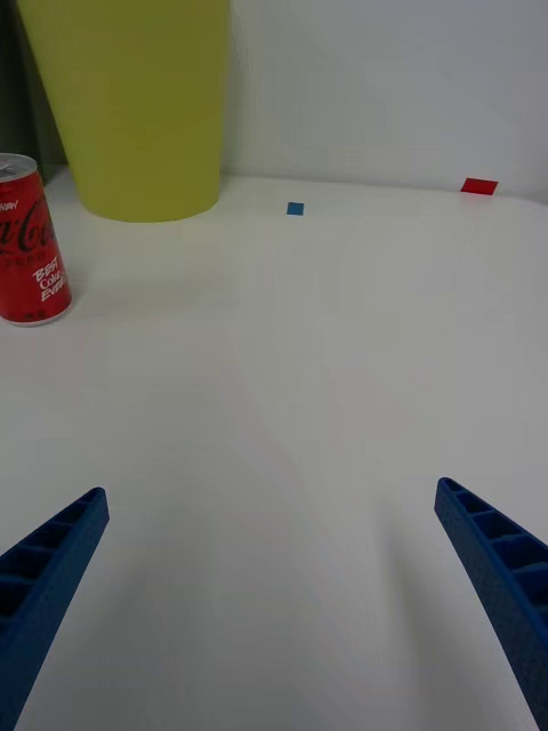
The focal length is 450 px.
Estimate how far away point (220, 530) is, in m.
0.21
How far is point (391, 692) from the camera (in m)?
0.16
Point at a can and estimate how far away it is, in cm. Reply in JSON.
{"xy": [31, 247], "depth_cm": 28.5}
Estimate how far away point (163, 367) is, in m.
0.30
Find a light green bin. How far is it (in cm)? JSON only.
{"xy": [138, 103], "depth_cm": 39.0}
